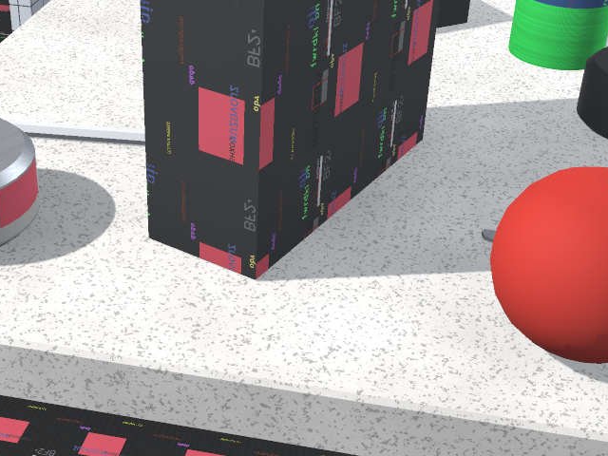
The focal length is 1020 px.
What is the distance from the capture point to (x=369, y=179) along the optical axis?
1.648ft

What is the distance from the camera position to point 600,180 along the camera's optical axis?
1.221 ft

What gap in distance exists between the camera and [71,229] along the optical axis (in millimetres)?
457

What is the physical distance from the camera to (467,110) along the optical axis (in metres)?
0.59

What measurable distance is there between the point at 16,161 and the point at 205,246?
89 mm

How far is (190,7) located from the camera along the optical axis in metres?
0.39

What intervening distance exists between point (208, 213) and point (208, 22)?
8.3 cm

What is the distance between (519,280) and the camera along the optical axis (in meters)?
0.37

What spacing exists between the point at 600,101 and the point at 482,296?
7.08 inches

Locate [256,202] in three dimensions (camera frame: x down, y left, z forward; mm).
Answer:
(-10, 19, 410)

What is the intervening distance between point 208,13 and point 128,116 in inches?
7.40

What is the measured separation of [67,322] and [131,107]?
0.20 metres

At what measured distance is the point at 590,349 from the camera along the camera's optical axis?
0.37 m

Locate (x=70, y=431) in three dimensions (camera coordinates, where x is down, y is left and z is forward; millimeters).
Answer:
(306, 350, 1529)

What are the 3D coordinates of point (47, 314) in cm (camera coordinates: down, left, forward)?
(3.4, 10.1, 40.3)

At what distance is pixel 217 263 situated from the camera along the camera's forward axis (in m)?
0.44

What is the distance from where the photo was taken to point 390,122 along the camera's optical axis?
0.50 meters
